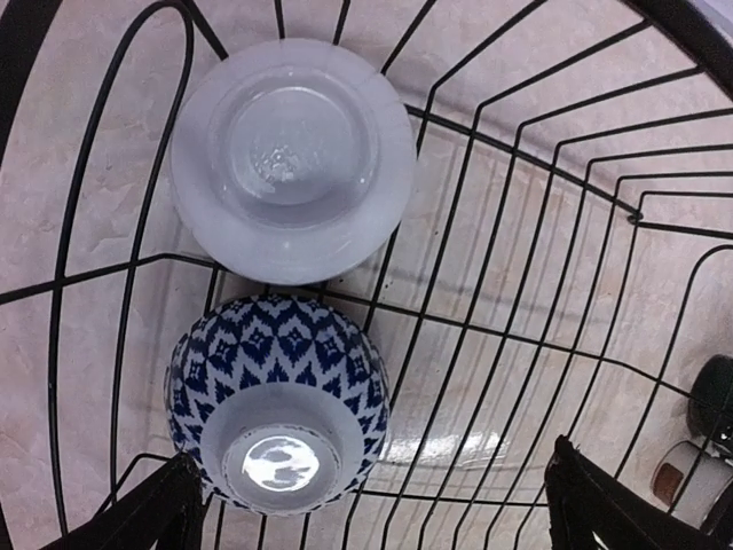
point [315, 405] range from camera: 15 centimetres
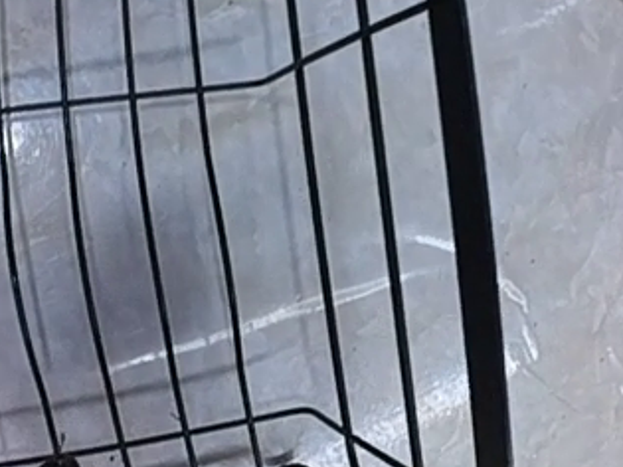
point [408, 82] range from camera: 32 centimetres
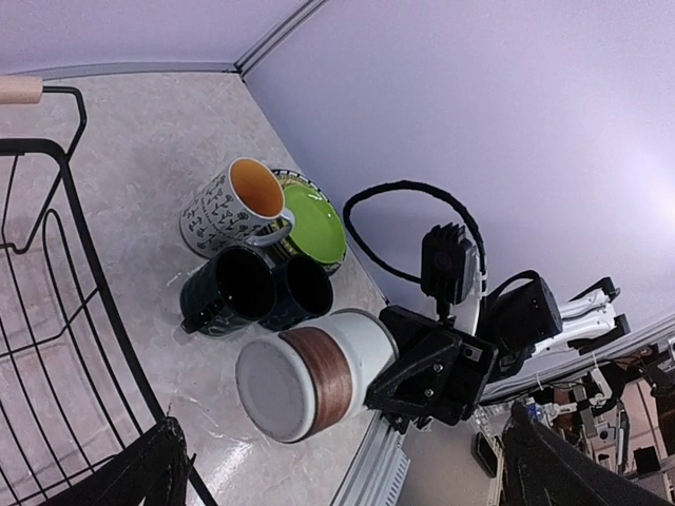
point [262, 62] range from camera: 78 centimetres
